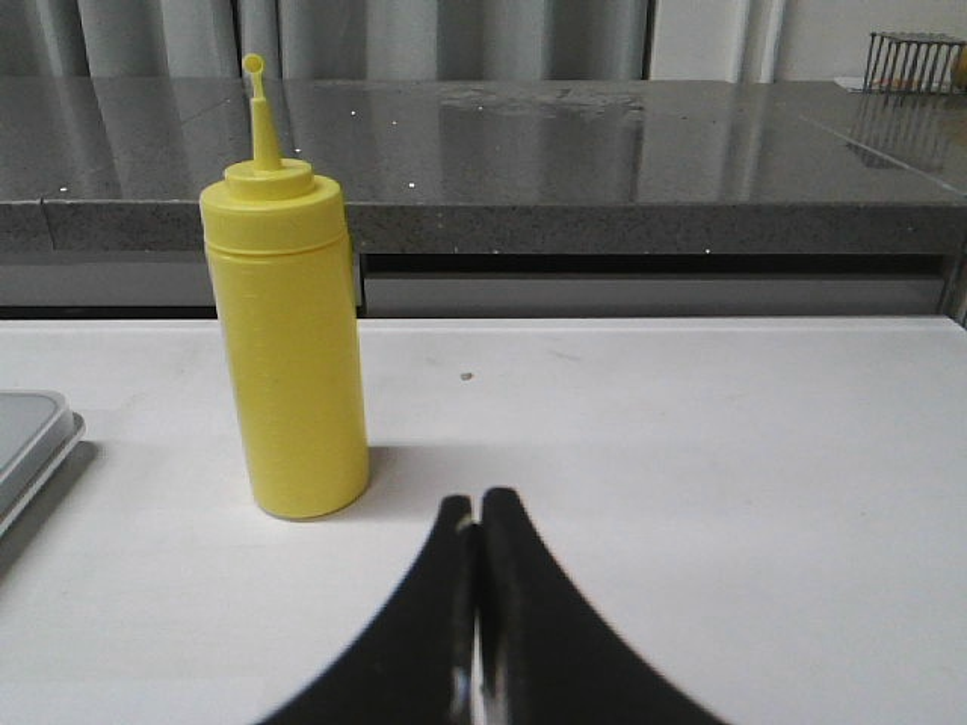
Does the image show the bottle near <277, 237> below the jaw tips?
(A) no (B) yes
A

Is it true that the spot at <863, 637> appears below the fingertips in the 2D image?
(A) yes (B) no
A

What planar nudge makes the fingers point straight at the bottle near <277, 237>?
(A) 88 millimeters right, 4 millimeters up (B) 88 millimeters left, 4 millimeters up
B

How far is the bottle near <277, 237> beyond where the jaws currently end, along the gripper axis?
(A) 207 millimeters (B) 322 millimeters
A

